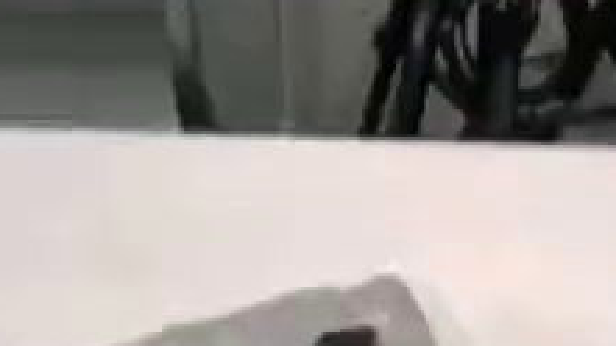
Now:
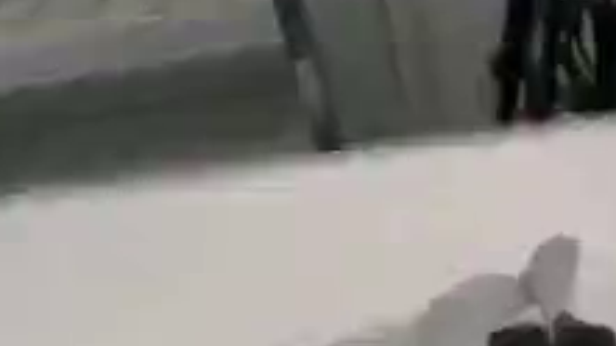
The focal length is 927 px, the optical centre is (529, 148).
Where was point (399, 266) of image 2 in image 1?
[237, 257]
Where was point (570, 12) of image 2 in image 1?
[458, 1]
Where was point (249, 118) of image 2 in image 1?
[110, 47]
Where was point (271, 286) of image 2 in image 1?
[103, 258]
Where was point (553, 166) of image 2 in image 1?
[405, 177]
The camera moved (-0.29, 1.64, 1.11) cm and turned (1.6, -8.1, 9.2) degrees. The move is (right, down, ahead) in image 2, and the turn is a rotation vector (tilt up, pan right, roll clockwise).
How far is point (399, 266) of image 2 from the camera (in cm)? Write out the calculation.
Same point in image 1: (237, 257)
Lens distortion: small
Corrected for the turn = (237, 257) rotated by (-1.6, 8.1, -9.2) degrees = (397, 313)
Shift in y = 313 − 266 = 47 px
Pixels from centre = 313 − 148 = 165 px
Depth = (focal length × move down − pixels from centre × move ahead) / shift = (927 × 1.64 − 165 × 1.11) / 47 = (1520.28 − 183.15) / 47 = 1337.13 / 47 = 28.4 cm
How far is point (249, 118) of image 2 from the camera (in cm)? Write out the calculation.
Same point in image 1: (110, 47)
Lens distortion: small
Corrected for the turn = (110, 47) rotated by (-1.6, 8.1, -9.2) degrees = (251, 132)
Shift in y = 132 − 118 = 14 px
Pixels from centre = 132 − 148 = -16 px
Depth = (focal length × move down − pixels from centre × move ahead) / shift = (927 × 1.64 − (-16) × 1.11) / 14 = (1520.28 − (-17.76)) / 14 = 1538.04 / 14 = 109.9 cm
